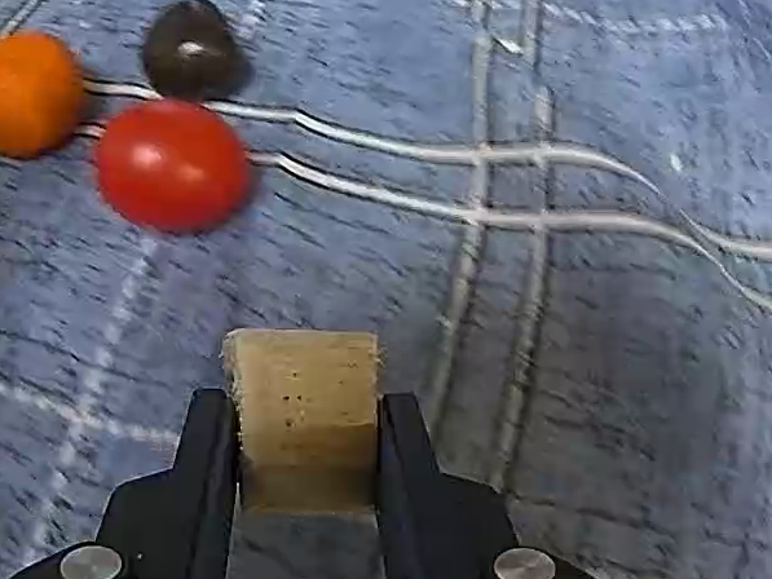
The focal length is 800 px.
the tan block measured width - 0.8 inches
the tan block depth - 4.3 inches
